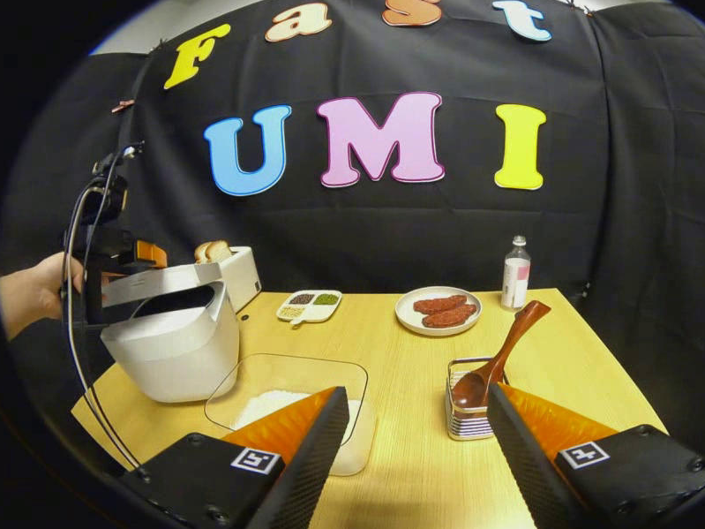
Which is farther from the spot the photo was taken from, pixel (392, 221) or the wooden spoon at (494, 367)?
Pixel (392, 221).

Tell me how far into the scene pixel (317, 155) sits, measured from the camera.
0.780 metres.

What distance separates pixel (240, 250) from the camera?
0.823 metres.

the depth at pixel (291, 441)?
0.088 metres.

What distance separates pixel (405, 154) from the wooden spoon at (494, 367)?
0.672 metres.

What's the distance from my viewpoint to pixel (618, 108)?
0.486 metres.

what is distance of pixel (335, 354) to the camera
0.542 metres.

